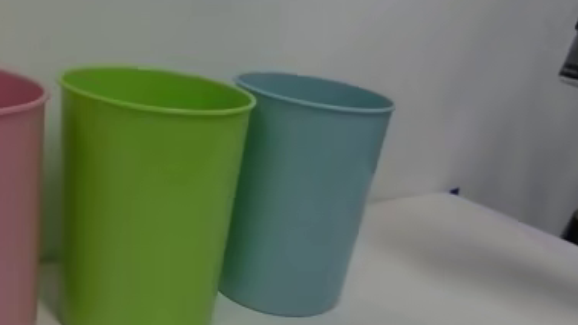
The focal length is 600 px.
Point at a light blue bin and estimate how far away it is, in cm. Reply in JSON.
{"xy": [308, 166], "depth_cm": 53.3}
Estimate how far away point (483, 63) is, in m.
0.962
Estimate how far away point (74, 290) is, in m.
0.504
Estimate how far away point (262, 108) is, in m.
0.529
